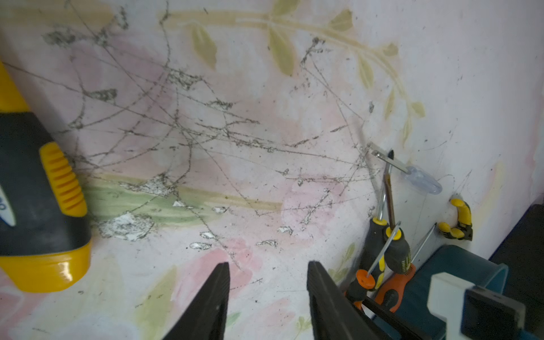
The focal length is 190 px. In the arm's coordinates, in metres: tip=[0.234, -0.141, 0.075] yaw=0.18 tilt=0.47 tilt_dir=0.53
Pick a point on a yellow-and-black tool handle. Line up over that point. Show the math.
Yellow-and-black tool handle: at (44, 227)
Going straight down, the gripper lands at: (235, 212)
Gap right in the picture ≈ -0.093 m
Gap up in the picture ≈ 0.027 m (measured in the arm's xy plane; from this camera angle, the point appears below the landing spot)
Picture right, in the arm's axes = (cos(yaw), sin(yaw)) = (cos(0.18), sin(0.18)) = (0.984, 0.179)
Picture up, in the arm's axes = (-sin(yaw), cos(yaw)) = (-0.179, 0.984)
Move = gap right × picture right + gap up × picture up = -0.093 × (0.984, 0.179) + 0.027 × (-0.179, 0.984) = (-0.096, 0.010) m
Goal = tip + move = (0.234, -0.141) + (-0.096, 0.010) = (0.138, -0.131) m
Length of the move = √((-0.096)² + 0.010²) = 0.097 m
Lined up before the move (within 0.02 m)? 0.097 ≥ 0.02, so no
